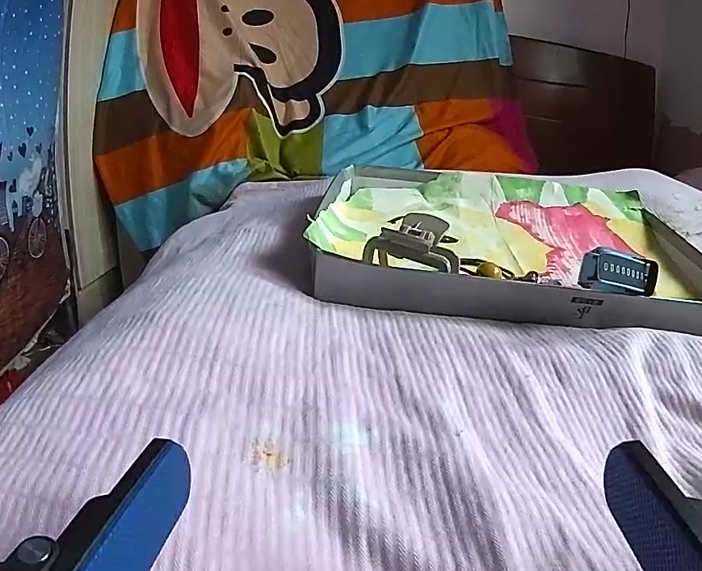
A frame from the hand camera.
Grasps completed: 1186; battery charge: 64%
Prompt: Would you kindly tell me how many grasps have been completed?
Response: 1186 grasps have been completed.

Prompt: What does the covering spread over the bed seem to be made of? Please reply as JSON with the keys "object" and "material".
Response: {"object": "bed covering", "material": "fabric"}

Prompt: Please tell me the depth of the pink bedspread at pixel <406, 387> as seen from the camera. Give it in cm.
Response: Maybe 23.2 centimetres.

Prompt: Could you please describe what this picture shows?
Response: A shallow, paper-lined box holding a few small items, including a dark claw-shaped clip, sits on a pale ribbed bedspread, with a colourful striped cloth behind it and two blue gripper fingers in the foreground.

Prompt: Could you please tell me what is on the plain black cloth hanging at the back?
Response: It's multicoloured and striped, with a cartoon face.

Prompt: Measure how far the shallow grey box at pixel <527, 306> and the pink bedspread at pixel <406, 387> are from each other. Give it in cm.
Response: About 12.2 centimetres.

